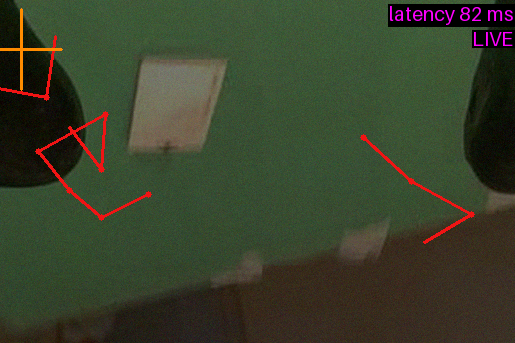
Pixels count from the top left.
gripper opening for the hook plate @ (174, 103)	47 millimetres.
